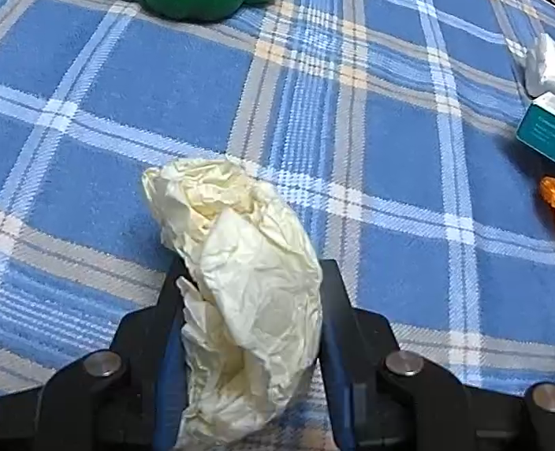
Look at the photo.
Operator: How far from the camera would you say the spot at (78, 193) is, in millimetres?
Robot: Approx. 143 millimetres
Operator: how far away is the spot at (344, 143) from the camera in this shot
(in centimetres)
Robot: Approx. 18.4 centimetres
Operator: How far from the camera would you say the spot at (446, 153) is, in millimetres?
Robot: Approx. 198 millimetres
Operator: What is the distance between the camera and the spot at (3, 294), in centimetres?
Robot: Approx. 12.2 centimetres
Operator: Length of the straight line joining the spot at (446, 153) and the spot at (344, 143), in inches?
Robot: Approx. 1.9 inches
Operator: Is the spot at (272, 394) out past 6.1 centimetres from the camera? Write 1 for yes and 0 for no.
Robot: 1
